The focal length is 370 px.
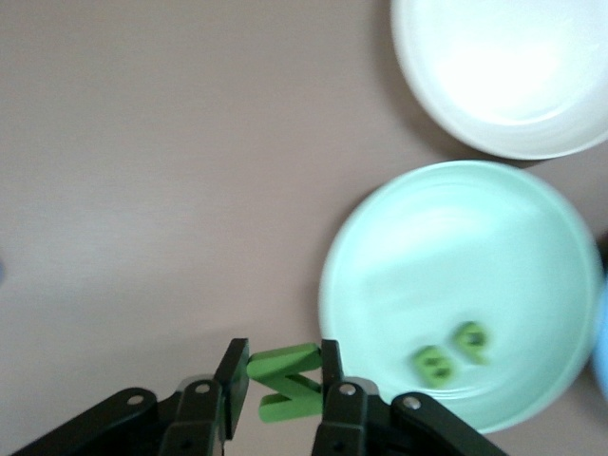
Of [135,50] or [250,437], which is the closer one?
[135,50]

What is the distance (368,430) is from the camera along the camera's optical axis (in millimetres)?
105

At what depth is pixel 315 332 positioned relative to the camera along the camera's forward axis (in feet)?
0.918

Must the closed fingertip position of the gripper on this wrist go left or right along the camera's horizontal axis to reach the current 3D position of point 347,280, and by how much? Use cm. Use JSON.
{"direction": "right", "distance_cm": 3.9}

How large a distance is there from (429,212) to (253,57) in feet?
0.557

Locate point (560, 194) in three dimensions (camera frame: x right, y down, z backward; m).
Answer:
(0.193, -0.029, -0.279)

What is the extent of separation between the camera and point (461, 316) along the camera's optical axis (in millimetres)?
278

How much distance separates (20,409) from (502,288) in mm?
374

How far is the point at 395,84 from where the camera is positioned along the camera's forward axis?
269 millimetres

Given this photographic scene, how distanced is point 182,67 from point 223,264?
0.474 ft

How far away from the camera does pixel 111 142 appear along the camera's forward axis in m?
0.263

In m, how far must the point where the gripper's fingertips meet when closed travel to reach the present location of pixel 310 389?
0.019

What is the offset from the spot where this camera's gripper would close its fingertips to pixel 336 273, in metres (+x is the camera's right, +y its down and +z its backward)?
(0.031, -0.034, -0.090)

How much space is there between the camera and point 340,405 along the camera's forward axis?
0.358 ft

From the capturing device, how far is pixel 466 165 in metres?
0.251

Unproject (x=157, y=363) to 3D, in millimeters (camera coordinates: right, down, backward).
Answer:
(-113, 99, -276)

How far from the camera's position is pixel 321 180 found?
10.69 inches

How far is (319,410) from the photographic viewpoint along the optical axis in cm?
15.1

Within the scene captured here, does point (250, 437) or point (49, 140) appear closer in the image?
point (49, 140)

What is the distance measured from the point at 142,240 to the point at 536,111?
0.997 feet

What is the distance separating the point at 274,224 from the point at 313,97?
97 millimetres

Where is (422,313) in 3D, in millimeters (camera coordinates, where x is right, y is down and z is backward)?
(87, 62, -277)

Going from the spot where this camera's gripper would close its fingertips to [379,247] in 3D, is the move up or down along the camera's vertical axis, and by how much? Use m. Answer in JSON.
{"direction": "up", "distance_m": 0.051}

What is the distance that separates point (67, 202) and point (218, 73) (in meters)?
0.144

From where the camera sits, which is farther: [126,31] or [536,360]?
[536,360]
